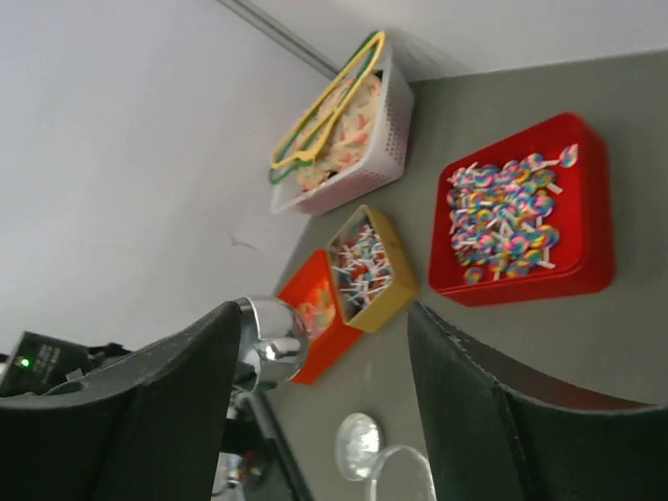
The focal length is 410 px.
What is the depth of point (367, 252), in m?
0.696
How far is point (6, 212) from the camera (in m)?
0.791
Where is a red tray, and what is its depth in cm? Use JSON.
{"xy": [582, 256], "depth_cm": 35.9}
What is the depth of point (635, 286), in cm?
36.7
